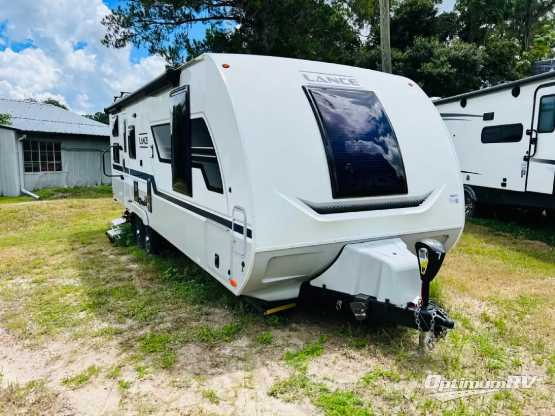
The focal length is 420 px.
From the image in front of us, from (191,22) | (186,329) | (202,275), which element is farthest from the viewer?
(191,22)

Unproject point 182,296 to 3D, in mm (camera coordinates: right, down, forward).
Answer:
(-1077, 1003, 4738)

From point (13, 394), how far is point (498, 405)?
337 cm

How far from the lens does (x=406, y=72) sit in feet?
62.4

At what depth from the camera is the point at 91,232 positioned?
341 inches

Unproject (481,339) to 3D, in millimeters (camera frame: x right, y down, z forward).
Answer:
(1774, 1142, 3617)

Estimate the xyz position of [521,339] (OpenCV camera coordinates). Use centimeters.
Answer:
(214, 115, 365)

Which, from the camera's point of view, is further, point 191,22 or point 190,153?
point 191,22

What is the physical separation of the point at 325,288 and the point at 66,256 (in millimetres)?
4902

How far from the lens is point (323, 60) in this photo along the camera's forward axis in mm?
13703

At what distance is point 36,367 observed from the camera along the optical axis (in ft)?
11.2

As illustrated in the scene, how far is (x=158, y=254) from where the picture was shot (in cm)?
641

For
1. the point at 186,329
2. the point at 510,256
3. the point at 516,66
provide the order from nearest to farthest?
the point at 186,329 < the point at 510,256 < the point at 516,66

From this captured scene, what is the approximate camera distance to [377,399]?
2.85m

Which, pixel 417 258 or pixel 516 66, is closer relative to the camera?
pixel 417 258

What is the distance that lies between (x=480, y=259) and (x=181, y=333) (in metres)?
4.51

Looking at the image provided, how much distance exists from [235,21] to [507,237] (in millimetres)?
10866

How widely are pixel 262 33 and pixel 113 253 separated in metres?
9.43

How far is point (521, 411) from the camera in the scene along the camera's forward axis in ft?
8.93

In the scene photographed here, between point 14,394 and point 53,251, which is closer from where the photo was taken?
point 14,394

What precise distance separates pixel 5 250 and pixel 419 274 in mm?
7003

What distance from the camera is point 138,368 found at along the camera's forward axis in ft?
10.9

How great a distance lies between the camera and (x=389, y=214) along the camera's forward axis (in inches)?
151
